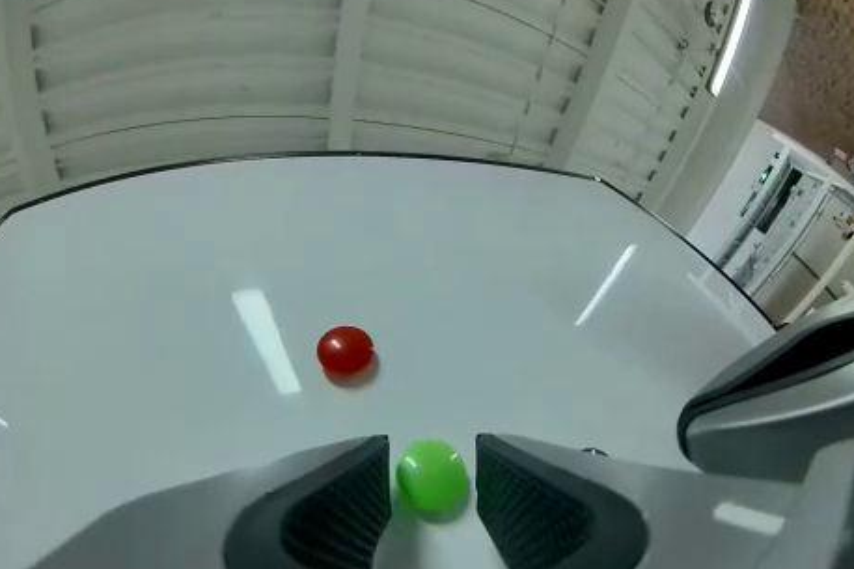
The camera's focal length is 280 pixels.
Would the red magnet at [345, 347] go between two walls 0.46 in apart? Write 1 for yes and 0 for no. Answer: 0
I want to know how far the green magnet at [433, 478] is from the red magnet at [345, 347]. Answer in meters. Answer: Measured in 3D, the distance from the green magnet at [433, 478] to the red magnet at [345, 347] is 0.069 m.
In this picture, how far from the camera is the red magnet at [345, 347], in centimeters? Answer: From the viewpoint of this photo, the red magnet at [345, 347] is 13.0 cm away.
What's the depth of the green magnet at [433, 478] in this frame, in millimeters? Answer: The green magnet at [433, 478] has a depth from the camera of 97 mm.
